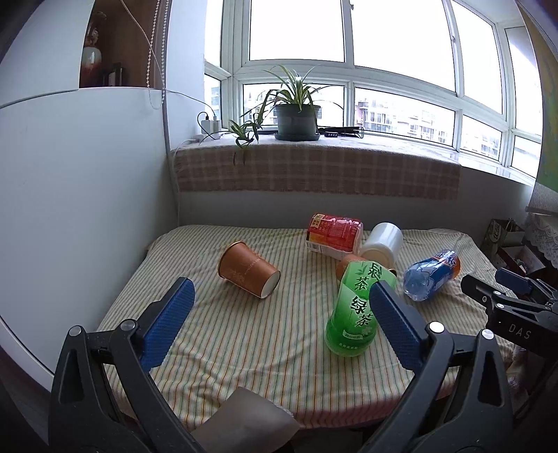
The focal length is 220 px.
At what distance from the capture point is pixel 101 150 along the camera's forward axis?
308 mm

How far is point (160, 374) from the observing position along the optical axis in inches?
7.46

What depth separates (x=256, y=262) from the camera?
321 millimetres

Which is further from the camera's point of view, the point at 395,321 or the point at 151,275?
the point at 151,275

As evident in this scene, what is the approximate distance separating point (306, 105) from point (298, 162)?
189 mm

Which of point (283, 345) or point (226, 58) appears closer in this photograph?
point (283, 345)

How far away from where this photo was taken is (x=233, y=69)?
100.6 cm

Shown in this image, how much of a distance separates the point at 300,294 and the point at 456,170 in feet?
2.068

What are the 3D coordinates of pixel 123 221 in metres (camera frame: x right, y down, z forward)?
(-0.360, -0.002, 0.399)

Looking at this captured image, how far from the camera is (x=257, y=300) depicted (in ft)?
1.059

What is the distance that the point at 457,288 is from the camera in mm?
300

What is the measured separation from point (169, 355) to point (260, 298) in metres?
0.169

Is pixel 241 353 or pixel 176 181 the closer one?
pixel 241 353

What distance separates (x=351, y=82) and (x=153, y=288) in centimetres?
134.0

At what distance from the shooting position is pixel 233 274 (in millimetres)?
319

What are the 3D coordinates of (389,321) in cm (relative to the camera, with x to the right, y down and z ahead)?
(4.8, 4.4, 7.9)

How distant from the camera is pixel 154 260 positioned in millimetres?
402

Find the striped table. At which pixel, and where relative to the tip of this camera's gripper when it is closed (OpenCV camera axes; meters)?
[244,335], offset (-0.048, 0.120, 0.133)
